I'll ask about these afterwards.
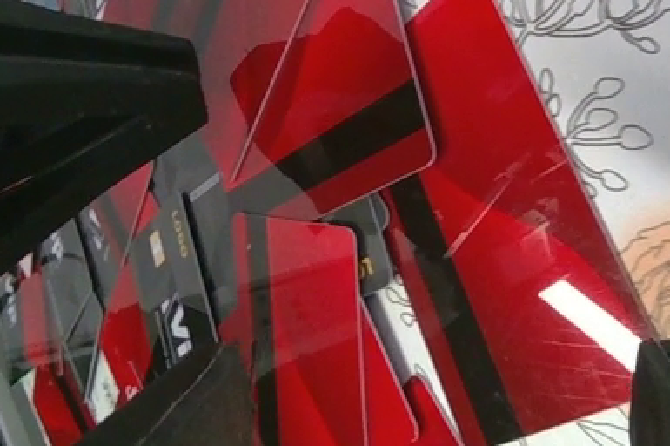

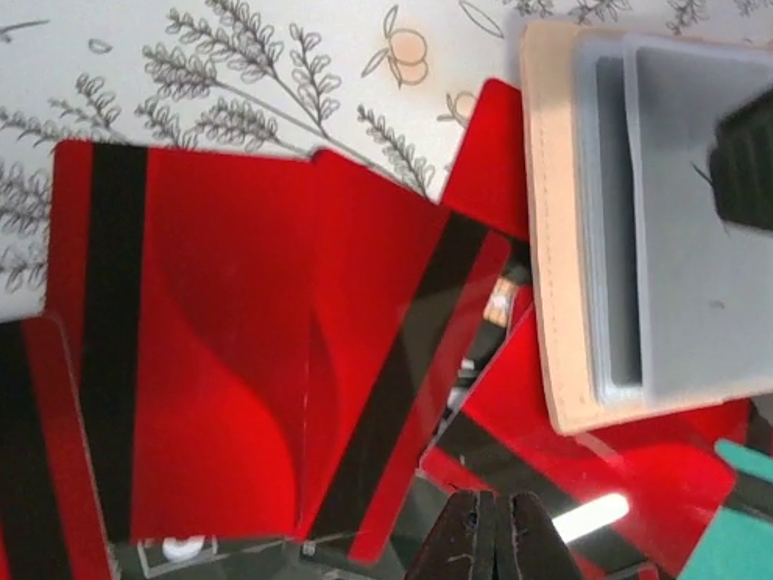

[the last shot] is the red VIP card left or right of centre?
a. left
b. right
a
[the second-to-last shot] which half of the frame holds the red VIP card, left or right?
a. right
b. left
a
